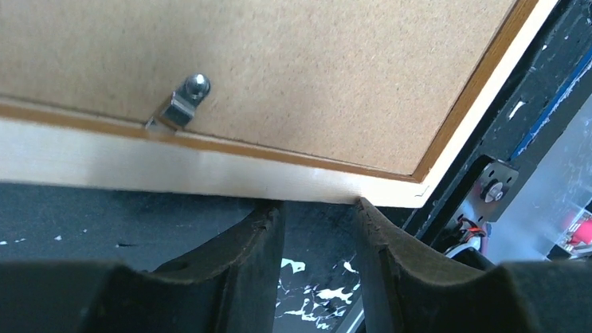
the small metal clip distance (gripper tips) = 7.1 cm.
